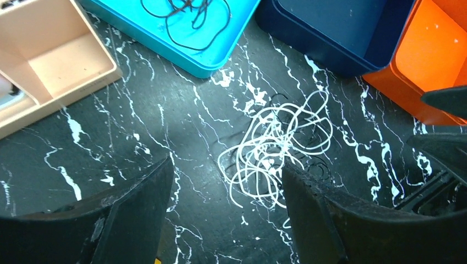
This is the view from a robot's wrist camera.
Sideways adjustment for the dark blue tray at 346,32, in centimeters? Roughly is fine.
right by 18 centimeters
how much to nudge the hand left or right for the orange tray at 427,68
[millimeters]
right by 339 millimeters
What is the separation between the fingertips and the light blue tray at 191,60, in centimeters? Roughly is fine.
roughly 15 centimeters
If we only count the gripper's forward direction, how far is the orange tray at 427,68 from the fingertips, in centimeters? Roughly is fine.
roughly 26 centimeters
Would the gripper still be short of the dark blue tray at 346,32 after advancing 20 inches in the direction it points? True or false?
false
